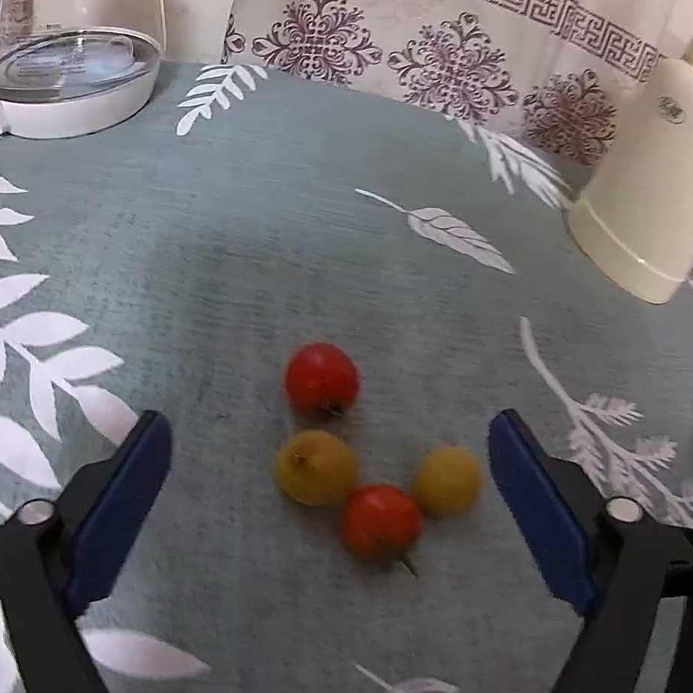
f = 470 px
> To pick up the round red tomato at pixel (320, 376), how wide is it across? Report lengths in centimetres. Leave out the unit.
2.8
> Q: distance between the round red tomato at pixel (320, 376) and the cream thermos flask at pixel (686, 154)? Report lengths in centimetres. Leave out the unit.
30.4
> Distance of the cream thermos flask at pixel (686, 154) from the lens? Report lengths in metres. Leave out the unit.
0.251
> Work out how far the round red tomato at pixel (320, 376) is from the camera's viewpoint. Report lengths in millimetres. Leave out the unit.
171
